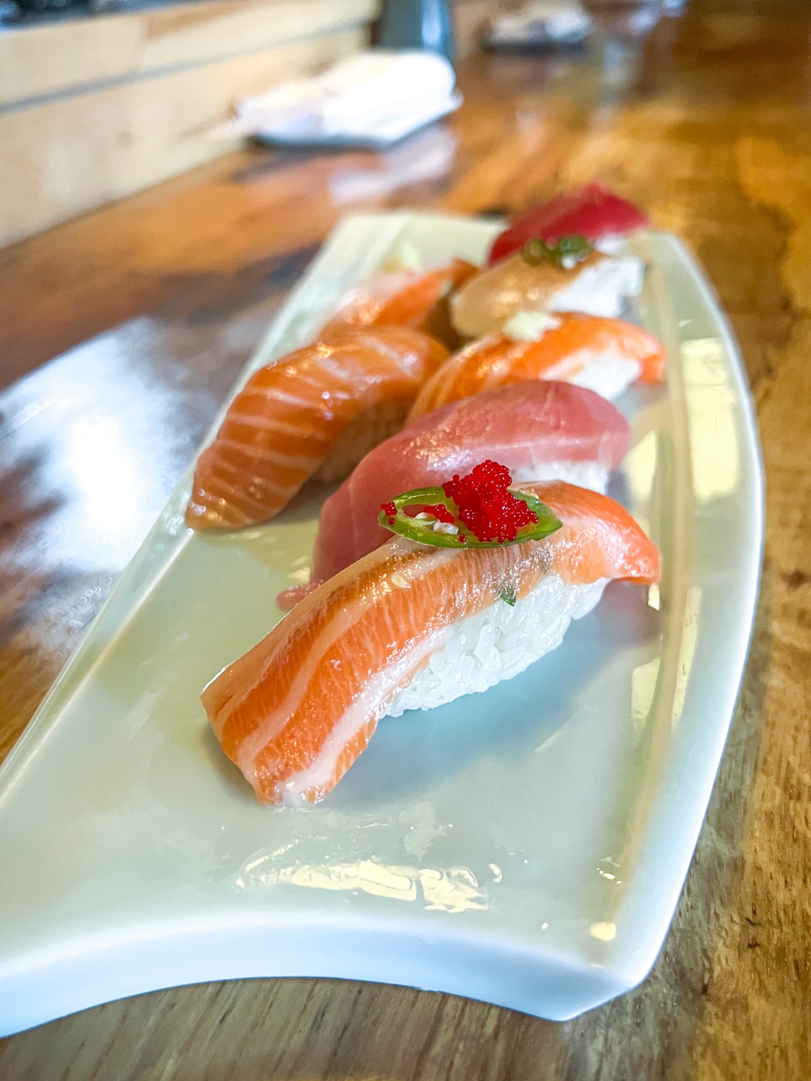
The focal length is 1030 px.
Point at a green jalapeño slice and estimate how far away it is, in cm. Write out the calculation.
Location: (449, 526)
Opposite edges: (379, 515), (559, 526)
Span in the image = √((559 - 379)² + (526 - 515)²) = 180 px
Real span ≈ 3.2 cm
Depth = focal length × real span / span in the image = 1030 × 3.2 / 180 = 18.3 cm
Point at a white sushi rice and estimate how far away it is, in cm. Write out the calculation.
Location: (498, 643)
Opposite edges: (388, 710), (606, 578)
Span in the image = √((606 - 388)² + (710 - 578)²) = 255 px
Real span ≈ 4.7 cm
Depth = focal length × real span / span in the image = 1030 × 4.7 / 255 = 19.0 cm
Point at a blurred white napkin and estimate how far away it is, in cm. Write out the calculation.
Location: (354, 99)
Opposite edges: (220, 129), (454, 80)
Span in the image = √((454 - 220)² + (129 - 80)²) = 239 px
Real span ≈ 12.4 cm
Depth = focal length × real span / span in the image = 1030 × 12.4 / 239 = 53.4 cm
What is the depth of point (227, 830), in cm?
16.7
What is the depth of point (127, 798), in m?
0.17
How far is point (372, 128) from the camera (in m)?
0.53
